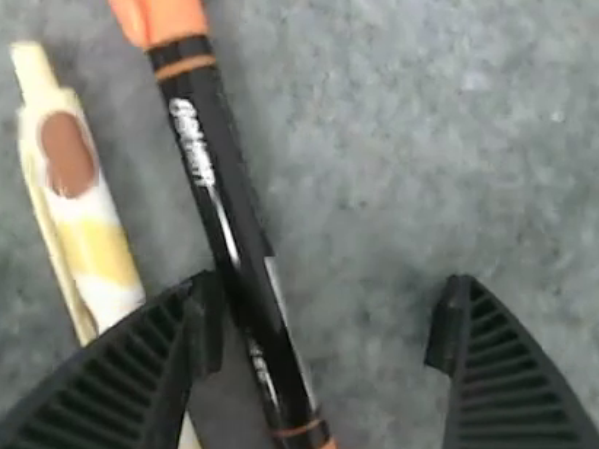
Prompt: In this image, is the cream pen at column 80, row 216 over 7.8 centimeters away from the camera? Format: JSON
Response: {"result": true}

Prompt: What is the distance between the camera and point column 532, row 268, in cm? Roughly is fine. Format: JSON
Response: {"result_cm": 13}

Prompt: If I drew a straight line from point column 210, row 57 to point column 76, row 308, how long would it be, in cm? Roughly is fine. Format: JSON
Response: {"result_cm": 5}

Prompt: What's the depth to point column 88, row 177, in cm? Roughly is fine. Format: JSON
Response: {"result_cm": 11}

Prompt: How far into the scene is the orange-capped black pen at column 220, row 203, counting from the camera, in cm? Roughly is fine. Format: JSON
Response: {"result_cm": 12}

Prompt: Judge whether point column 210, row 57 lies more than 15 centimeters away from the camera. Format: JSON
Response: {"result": false}

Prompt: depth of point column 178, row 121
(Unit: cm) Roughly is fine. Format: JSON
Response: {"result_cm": 11}

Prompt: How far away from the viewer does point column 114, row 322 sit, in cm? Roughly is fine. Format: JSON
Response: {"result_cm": 11}

